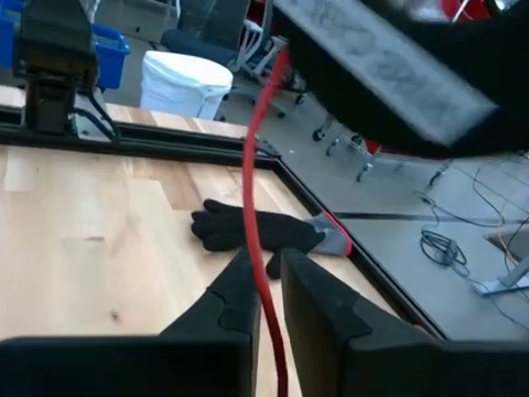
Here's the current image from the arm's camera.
The gripper's remaining advance to be level with the black fabric glove located at (287,232) is 0.321 metres.
To bring the tool in line with the black fabric glove located at (287,232), nudge it right.
